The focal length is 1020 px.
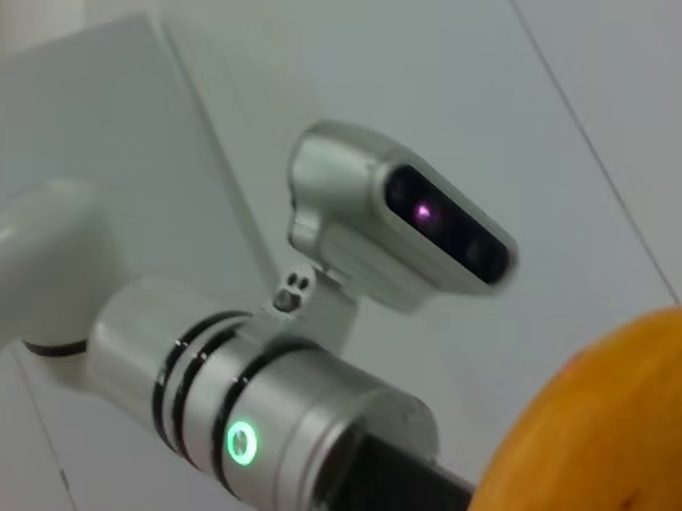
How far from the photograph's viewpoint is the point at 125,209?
1.468m

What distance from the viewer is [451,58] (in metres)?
0.786

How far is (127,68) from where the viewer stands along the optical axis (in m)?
1.520

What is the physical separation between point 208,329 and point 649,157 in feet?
1.108

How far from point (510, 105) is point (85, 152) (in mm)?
902

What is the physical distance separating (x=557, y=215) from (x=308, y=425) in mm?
430

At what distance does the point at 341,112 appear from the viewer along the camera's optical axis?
1009 millimetres

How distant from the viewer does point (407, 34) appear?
83.3 cm

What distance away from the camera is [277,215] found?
1.317 metres

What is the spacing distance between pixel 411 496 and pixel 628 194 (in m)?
0.386

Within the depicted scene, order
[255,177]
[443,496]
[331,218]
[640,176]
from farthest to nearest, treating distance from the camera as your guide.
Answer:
[255,177] → [640,176] → [331,218] → [443,496]

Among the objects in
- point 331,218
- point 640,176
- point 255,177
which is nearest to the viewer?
point 331,218

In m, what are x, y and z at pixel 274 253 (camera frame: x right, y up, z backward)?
(-0.092, 0.002, -1.414)

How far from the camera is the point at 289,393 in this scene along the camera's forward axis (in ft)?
1.178

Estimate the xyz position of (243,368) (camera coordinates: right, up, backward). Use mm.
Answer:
(-36, -42, -376)

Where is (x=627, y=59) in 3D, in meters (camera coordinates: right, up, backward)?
(0.168, 0.116, -0.611)

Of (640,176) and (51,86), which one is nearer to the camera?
(640,176)

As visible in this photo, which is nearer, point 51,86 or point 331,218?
point 331,218

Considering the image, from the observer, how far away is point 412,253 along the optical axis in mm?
392

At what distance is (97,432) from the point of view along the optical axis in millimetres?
1395

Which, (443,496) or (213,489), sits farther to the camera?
(213,489)

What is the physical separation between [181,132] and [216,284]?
238mm

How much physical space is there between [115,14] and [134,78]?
0.823 feet
